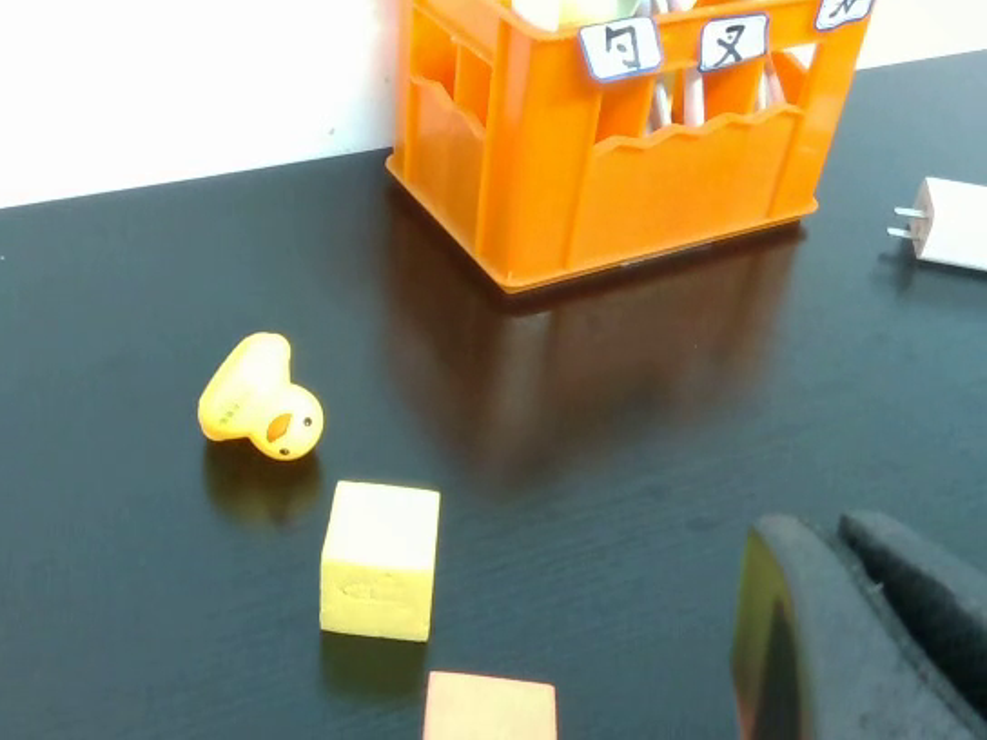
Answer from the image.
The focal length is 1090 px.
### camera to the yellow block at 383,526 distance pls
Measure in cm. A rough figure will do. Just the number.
37

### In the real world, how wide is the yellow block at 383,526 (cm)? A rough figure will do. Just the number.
4

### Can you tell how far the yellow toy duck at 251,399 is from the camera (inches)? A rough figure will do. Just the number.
17

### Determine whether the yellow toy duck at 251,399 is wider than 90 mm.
No.

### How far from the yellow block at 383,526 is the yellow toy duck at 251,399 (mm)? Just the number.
87

